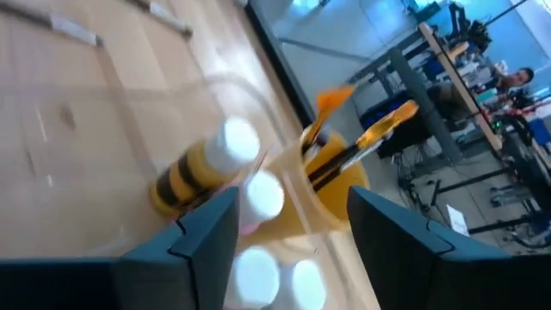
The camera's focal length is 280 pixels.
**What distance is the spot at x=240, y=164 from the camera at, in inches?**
6 inches

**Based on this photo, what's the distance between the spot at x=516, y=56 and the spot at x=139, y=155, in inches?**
153 inches

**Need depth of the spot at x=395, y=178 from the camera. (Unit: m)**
2.71 metres

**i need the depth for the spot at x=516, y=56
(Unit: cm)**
289 centimetres

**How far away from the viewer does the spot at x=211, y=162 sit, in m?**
0.17 metres

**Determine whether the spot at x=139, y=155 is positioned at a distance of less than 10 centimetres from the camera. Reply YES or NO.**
NO

